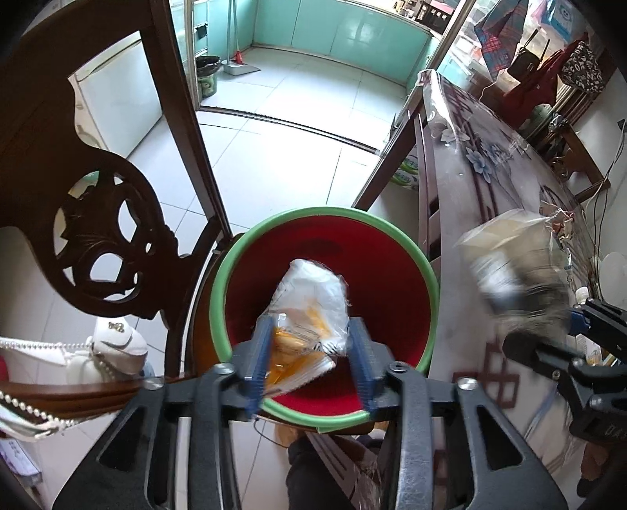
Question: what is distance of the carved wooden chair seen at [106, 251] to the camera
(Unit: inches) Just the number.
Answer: 7.0

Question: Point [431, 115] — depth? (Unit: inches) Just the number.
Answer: 13.5

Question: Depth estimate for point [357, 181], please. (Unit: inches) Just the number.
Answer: 46.7

